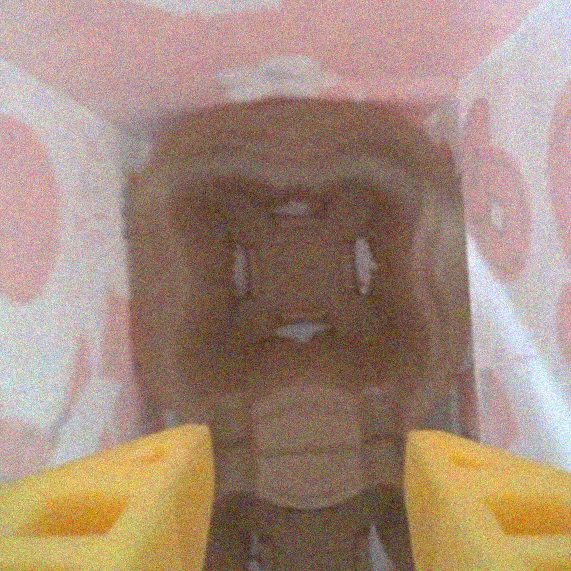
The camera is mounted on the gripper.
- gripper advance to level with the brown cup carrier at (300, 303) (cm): 12.2
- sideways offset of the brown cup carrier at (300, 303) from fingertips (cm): left by 0.4
